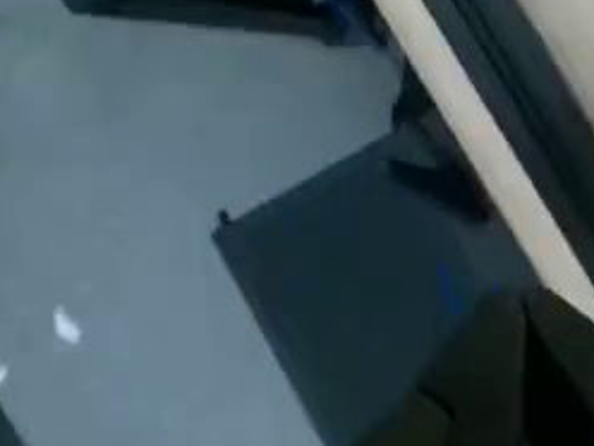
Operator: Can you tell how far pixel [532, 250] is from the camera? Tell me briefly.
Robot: The z-distance from the camera to pixel [532, 250] is 19.4 cm.
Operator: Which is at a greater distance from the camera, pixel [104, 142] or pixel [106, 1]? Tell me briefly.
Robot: Of the pair pixel [104, 142] and pixel [106, 1], the one farther out is pixel [104, 142].
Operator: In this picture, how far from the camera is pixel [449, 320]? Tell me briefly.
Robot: Pixel [449, 320] is at a depth of 58.3 cm.
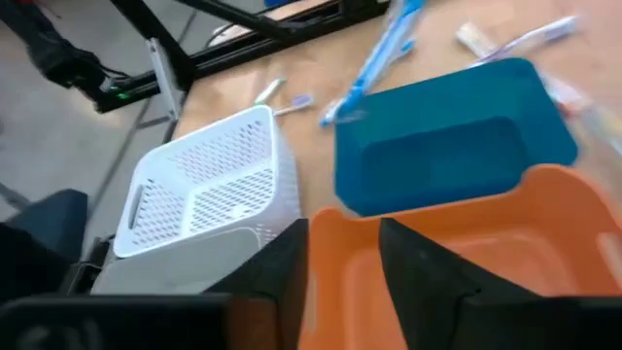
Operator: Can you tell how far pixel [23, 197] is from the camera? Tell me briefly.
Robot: The z-distance from the camera to pixel [23, 197] is 131.8 cm.
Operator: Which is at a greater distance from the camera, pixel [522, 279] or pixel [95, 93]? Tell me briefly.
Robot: Of the pair pixel [522, 279] and pixel [95, 93], the one farther out is pixel [95, 93].
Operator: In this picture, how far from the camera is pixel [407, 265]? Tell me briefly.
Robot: Pixel [407, 265] is at a depth of 8.0 cm.
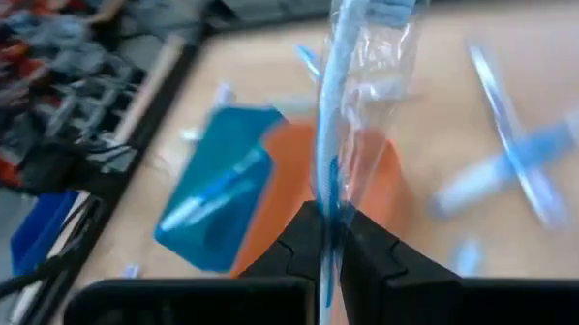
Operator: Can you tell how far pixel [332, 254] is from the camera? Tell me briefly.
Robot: The z-distance from the camera to pixel [332, 254] is 9.4 cm.
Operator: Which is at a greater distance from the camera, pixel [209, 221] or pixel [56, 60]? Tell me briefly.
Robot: Of the pair pixel [209, 221] and pixel [56, 60], the one farther out is pixel [56, 60].
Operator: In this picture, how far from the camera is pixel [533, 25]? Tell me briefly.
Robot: Pixel [533, 25] is at a depth of 29.2 cm.
